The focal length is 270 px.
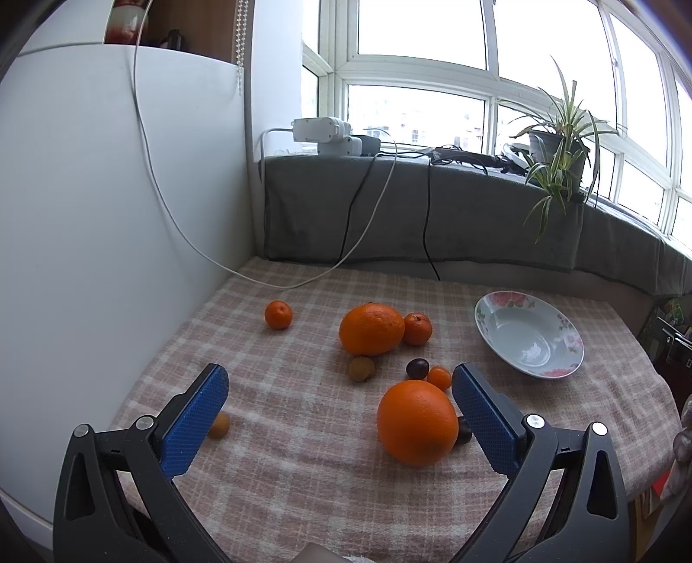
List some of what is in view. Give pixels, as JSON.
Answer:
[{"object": "white panel", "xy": [108, 195]}]

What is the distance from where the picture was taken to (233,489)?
0.160 metres

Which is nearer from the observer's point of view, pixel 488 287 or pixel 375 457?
pixel 375 457

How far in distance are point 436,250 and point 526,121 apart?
1.038 m

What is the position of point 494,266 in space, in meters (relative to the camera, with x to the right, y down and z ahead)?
(0.297, -0.043, 0.459)

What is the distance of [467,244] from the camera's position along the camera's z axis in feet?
1.486

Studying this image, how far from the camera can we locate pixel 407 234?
18.27 inches

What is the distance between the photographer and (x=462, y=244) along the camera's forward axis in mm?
455

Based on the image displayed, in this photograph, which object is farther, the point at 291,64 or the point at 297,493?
the point at 291,64

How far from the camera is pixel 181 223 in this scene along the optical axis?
1.023ft

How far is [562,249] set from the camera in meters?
0.383

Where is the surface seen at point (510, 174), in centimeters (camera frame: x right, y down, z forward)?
(39.8, -26.9, 49.6)

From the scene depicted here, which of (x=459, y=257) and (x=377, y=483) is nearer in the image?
(x=377, y=483)

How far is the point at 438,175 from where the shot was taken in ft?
1.322

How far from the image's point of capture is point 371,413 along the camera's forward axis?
0.776 ft

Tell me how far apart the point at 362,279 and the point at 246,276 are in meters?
0.203

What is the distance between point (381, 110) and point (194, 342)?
3.862 ft

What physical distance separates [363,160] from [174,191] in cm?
30.5
